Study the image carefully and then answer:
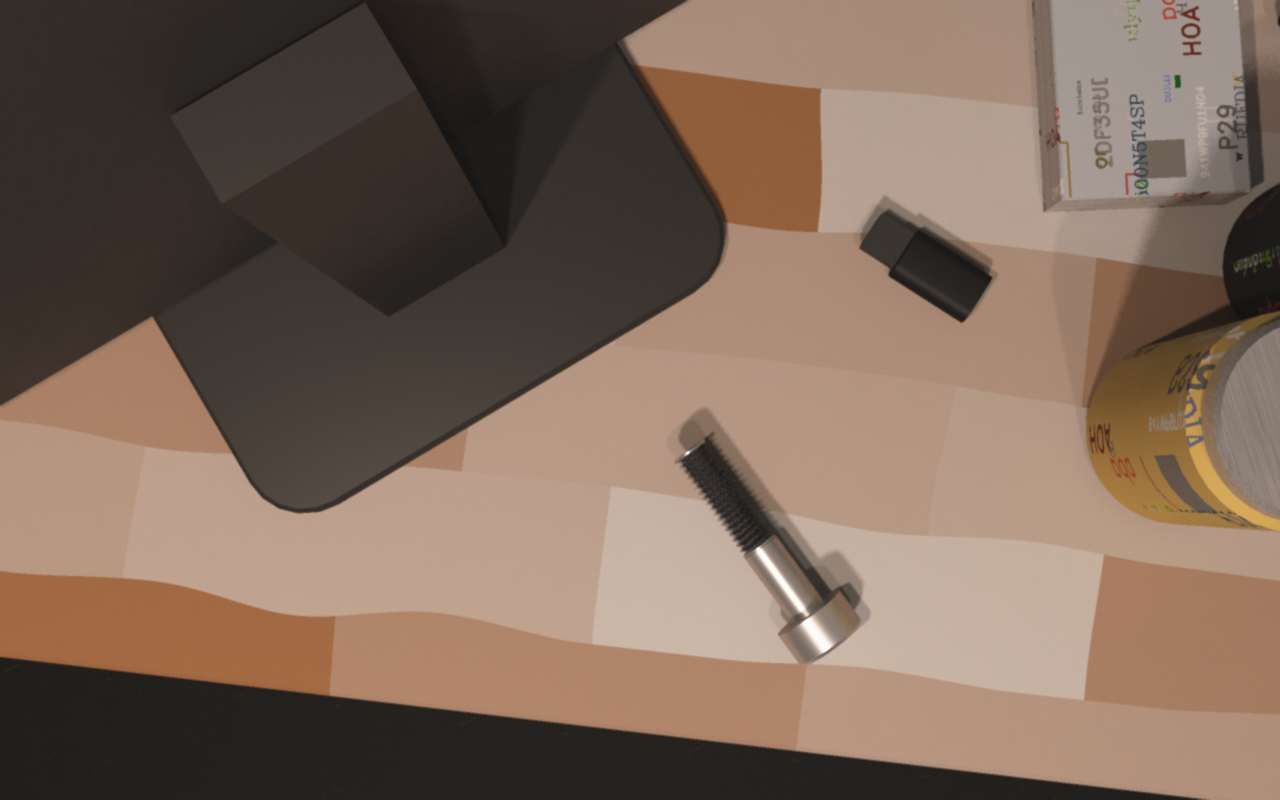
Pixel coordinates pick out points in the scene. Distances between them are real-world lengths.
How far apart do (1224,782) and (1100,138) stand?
265mm

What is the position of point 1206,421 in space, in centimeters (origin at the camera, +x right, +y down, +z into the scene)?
(18.4, 0.7, 54.1)

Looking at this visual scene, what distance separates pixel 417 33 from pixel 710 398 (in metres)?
0.264

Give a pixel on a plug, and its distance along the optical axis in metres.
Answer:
(926, 267), 0.670 metres

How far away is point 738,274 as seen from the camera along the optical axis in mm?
684

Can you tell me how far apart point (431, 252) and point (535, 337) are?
0.085 m

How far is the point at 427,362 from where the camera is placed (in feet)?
2.205

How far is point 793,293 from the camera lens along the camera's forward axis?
684 mm

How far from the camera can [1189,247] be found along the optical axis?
68.5 cm

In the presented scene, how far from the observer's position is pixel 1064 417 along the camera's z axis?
26.82 inches

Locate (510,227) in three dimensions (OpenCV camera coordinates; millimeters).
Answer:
(-53, -70, 675)

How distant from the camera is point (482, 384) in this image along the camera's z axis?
672mm

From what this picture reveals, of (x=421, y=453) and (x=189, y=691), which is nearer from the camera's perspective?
(x=421, y=453)

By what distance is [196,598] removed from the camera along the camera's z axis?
67.7cm

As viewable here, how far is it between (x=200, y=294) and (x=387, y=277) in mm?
116

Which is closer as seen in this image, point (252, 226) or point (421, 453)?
point (252, 226)

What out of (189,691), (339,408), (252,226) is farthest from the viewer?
(189,691)

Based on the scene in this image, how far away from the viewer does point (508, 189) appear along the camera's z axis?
676 mm
